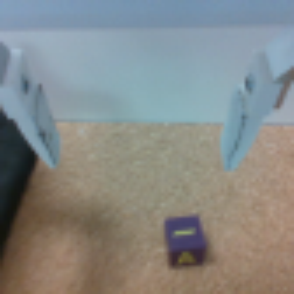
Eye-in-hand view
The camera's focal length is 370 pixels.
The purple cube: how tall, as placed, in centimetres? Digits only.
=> 3.5
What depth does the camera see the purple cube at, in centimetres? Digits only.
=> 34.0
